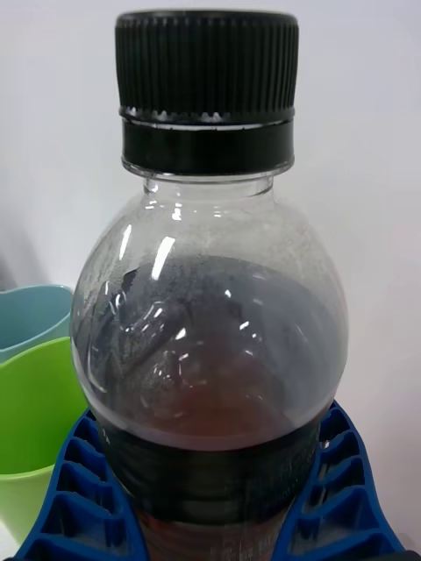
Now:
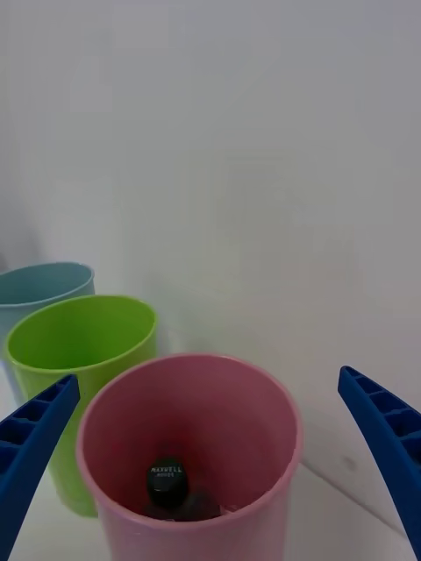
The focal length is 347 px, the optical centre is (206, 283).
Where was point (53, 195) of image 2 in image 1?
[38, 197]
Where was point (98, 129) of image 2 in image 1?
[72, 119]
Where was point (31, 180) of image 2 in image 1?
[15, 180]
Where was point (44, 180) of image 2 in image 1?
[27, 180]
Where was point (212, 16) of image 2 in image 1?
out of view
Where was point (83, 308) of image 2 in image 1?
[61, 352]
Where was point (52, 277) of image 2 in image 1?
[31, 303]
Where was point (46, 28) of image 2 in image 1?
out of view
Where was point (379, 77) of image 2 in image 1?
out of view
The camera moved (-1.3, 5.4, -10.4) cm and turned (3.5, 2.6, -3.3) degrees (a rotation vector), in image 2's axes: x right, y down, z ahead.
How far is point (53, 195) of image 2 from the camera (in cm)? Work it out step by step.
In image 1: (38, 197)
Lens distortion: small
Without the rotation = (38, 197) rotated by (-3.5, -2.6, 3.3) degrees = (25, 207)
Parallax in x = 25 - 53 = -28 px
Pixels from centre = 25 - 206 = -181 px
Depth = (focal length * move right - pixels from centre * move ahead) / parallax = (347 * (-1.3) - (-181) * (-10.4)) / (-28) = (-451.1 - 1882.4) / (-28) = -2333.5 / (-28) = 83.3 cm
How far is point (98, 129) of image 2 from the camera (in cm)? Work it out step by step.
In image 1: (72, 119)
Lens distortion: small
Without the rotation = (72, 119) rotated by (-3.5, -2.6, 3.3) degrees = (67, 134)
Parallax in x = 67 - 98 = -31 px
Pixels from centre = 67 - 206 = -139 px
Depth = (focal length * move right - pixels from centre * move ahead) / parallax = (347 * (-1.3) - (-139) * (-10.4)) / (-31) = (-451.1 - 1445.6) / (-31) = -1896.7 / (-31) = 61.2 cm
